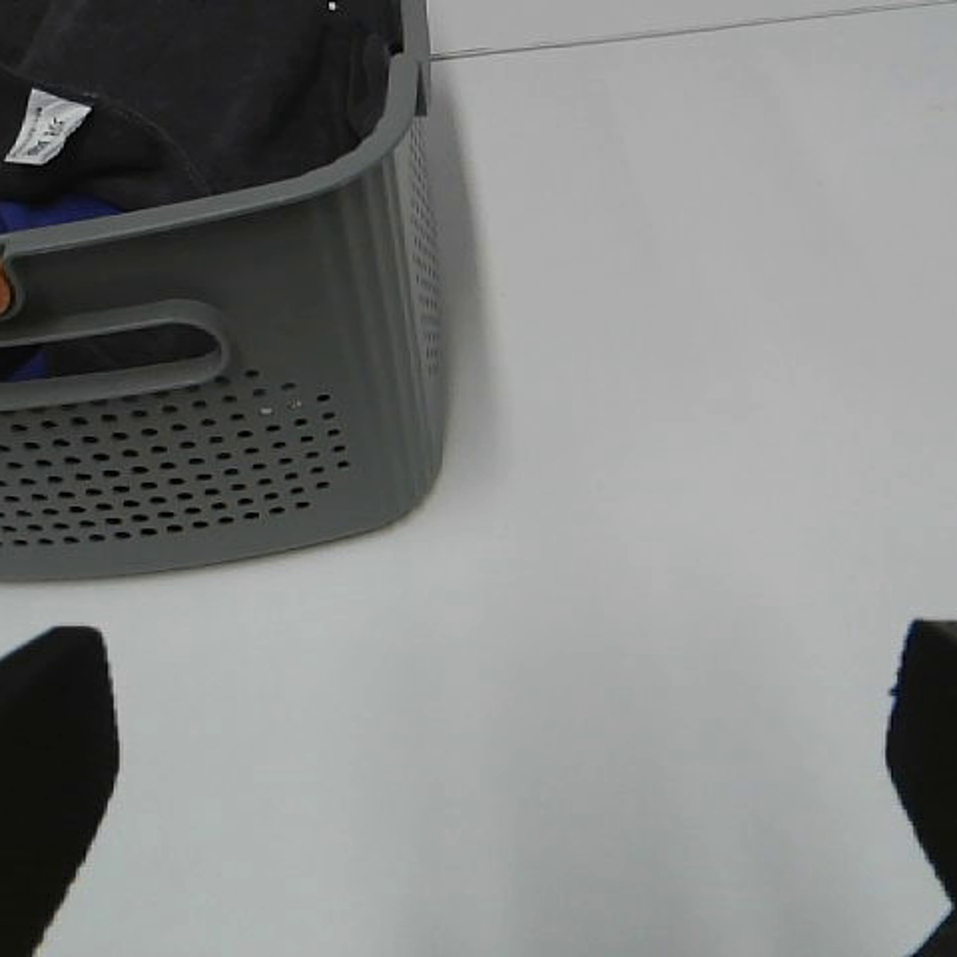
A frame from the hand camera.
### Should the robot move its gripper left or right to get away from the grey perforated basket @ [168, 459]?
Right.

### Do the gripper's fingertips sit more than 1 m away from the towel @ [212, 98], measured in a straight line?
No.

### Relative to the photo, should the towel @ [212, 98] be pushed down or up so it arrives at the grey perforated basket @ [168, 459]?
Down.

